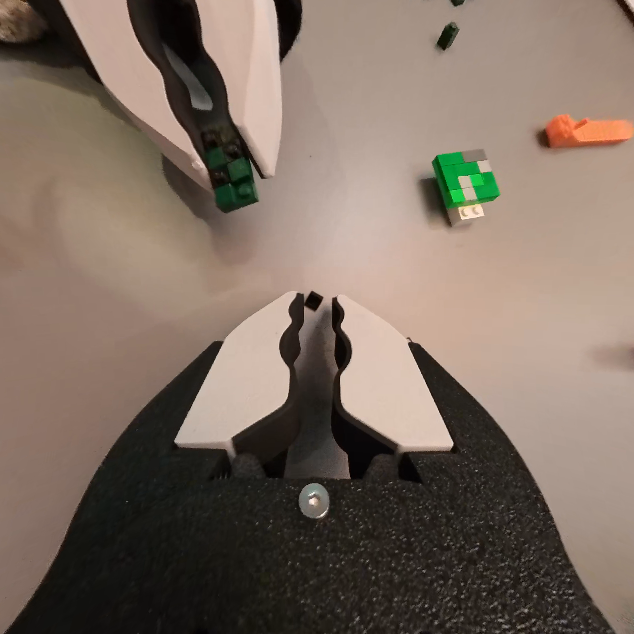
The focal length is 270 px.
1. In this picture, how far from the camera is point (462,268)?
[a] 168 mm
[b] 84 mm
[c] 42 mm
[d] 334 mm
a
2. Report the depth value at point (586,470).
[a] 158 mm
[b] 293 mm
[c] 542 mm
[d] 1003 mm
a
3. Measure point (407,474) to point (236,304), straight line.
[a] 39 mm
[b] 67 mm
[c] 116 mm
c
4. quick q: point (407,474) farther from cam than point (236,304)?
[a] No
[b] Yes
a
5. Which is nearer in depth, point (118,50) or point (381,311)?
[a] point (118,50)
[b] point (381,311)
a
6. Let me know the depth of point (50,331).
[a] 133 mm
[b] 288 mm
a
7. How far from point (50,331) is point (462,268)?
[a] 981 mm
[b] 476 mm
[c] 231 mm
[d] 2023 mm
c
